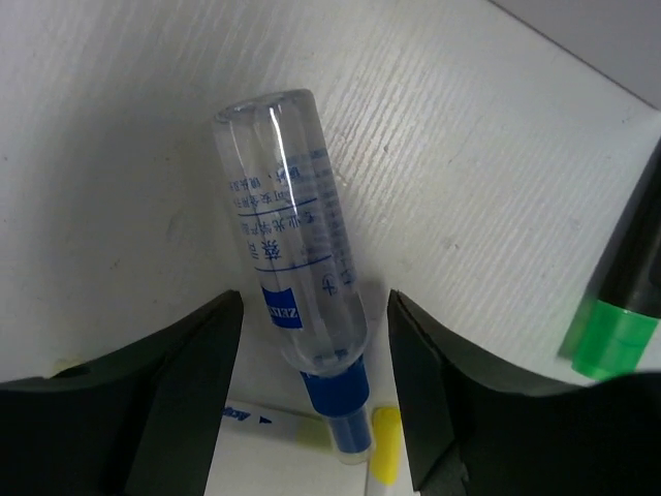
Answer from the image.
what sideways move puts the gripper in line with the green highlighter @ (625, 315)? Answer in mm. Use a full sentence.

With respect to the gripper tips, the lateral displacement of the green highlighter @ (625, 315) is 123 millimeters to the right.

